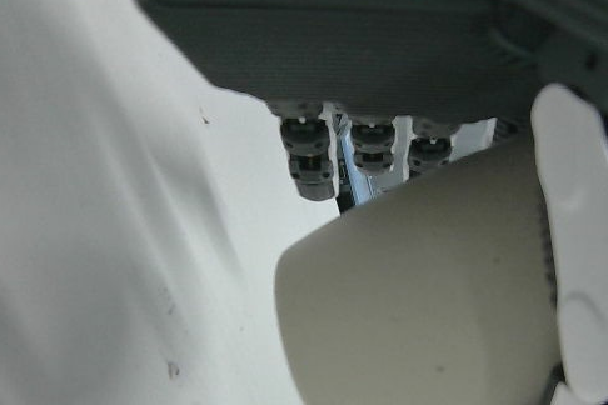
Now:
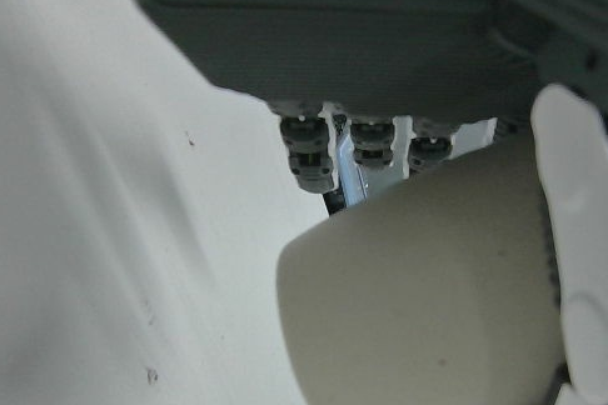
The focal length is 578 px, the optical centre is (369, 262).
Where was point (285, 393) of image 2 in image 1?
hidden
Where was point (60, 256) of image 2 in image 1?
[76, 240]
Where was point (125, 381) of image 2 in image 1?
[146, 377]
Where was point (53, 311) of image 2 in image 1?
[70, 300]
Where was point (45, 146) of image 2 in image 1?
[58, 119]
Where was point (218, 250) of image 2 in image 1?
[234, 238]
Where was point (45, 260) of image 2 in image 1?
[60, 243]
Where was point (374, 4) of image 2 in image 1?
on the gripper
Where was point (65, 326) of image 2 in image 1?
[83, 316]
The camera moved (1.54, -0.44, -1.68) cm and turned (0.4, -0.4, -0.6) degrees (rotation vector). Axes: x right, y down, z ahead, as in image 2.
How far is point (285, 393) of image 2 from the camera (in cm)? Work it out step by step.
In image 1: hidden, so can't triangulate
Depth ≈ 39.9 cm
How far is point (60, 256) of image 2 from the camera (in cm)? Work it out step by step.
In image 1: (76, 240)
Lens distortion: small
With the camera's turn undone = (76, 240) rotated by (-0.4, 0.4, 0.6) degrees = (81, 241)
Disparity in x = 81 − 60 = 21 px
Pixels from centre = 81 − 369 = -288 px
Depth = (focal length × move right − pixels from centre × move ahead) / disparity = (578 × 1.54 − (-288) × (-1.68)) / 21 = (890.12 − 483.84) / 21 = 406.28 / 21 = 19.3 cm
